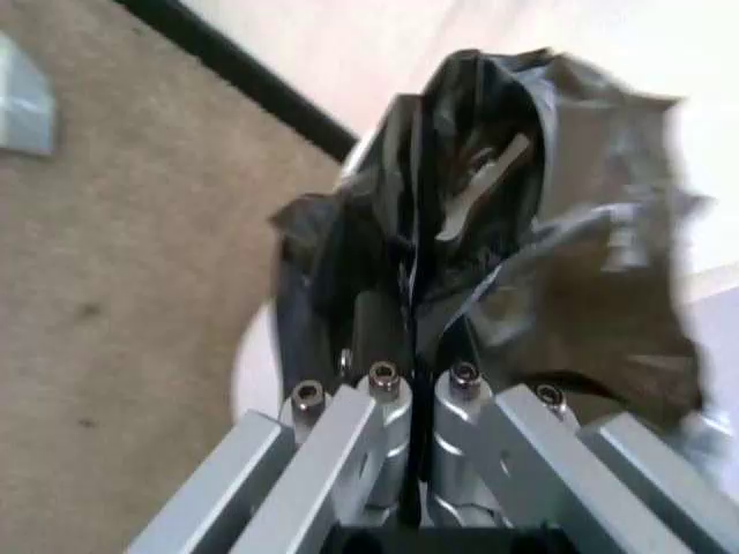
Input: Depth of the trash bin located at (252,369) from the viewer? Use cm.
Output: 40.9 cm
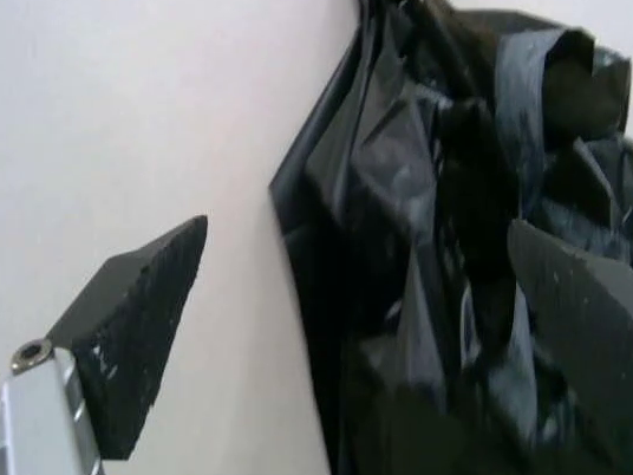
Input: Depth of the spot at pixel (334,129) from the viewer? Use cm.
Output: 33.9 cm
